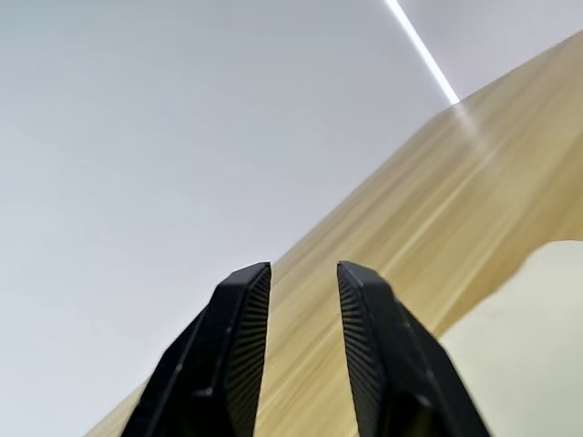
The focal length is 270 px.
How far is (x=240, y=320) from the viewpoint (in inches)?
2.49

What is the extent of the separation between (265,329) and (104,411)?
635mm

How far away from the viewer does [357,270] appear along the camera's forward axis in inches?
3.29

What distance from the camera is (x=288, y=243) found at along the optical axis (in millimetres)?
641

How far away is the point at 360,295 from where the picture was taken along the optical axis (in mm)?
70

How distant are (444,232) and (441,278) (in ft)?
0.264

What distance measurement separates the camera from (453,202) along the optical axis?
14.63 inches

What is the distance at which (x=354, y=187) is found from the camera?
690 millimetres

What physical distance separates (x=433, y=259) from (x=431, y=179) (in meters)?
0.225

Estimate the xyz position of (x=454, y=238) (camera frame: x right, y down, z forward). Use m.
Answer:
(0.174, 0.004, 0.307)

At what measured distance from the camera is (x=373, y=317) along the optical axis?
63 millimetres

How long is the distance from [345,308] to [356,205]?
56.5cm

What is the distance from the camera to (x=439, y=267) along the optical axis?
28.4 centimetres

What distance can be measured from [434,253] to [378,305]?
0.277 metres

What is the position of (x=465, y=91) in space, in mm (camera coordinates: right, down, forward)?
(460, -393, 756)

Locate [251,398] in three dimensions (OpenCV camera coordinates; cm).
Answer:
(-1.1, 3.9, 6.6)

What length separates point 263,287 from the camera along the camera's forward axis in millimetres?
83

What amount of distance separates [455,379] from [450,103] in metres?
0.925
